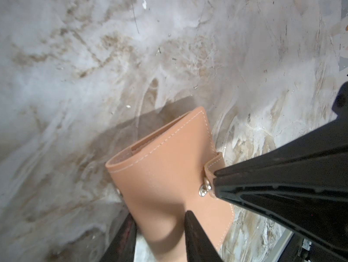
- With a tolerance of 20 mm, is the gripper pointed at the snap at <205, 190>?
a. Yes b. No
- b
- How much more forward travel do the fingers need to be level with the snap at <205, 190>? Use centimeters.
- 1.9 cm.
